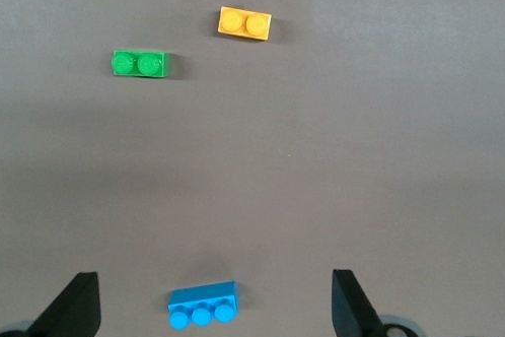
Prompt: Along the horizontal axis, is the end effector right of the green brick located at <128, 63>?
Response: Yes

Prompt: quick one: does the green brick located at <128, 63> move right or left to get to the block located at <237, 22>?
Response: Right

